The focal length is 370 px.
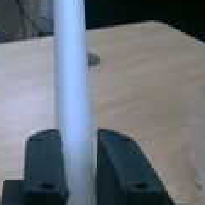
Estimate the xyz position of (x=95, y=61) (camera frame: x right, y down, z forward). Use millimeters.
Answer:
(-12, -58, 546)

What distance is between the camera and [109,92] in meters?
0.48

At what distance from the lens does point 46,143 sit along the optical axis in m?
0.10

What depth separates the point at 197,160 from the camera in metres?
0.34

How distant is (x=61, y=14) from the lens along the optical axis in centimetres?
13.9

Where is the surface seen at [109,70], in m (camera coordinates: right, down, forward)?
(0.007, -0.044, 0.530)

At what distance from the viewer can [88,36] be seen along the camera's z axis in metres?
0.62

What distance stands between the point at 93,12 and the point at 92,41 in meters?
1.01

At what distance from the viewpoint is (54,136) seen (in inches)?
4.05

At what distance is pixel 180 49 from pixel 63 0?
1.702ft

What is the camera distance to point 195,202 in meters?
0.34

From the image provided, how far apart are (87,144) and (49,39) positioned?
1.624ft

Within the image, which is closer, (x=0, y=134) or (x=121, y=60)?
(x=0, y=134)

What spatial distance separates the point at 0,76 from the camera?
45.7cm

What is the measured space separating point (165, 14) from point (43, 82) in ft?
3.61

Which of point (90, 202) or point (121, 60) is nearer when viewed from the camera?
point (90, 202)

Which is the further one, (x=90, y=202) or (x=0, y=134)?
(x=0, y=134)
